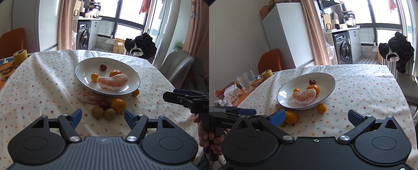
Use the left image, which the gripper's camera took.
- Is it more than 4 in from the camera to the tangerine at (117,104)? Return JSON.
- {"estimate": true}
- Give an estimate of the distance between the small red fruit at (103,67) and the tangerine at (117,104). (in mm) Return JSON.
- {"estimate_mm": 175}
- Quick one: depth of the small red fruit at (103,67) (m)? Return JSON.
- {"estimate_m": 0.344}
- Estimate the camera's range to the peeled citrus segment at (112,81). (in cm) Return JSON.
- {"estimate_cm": 26.9}
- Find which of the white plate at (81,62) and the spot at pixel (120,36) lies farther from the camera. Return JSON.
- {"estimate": "spot at pixel (120,36)"}
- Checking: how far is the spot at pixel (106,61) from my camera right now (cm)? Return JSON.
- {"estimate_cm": 37.1}
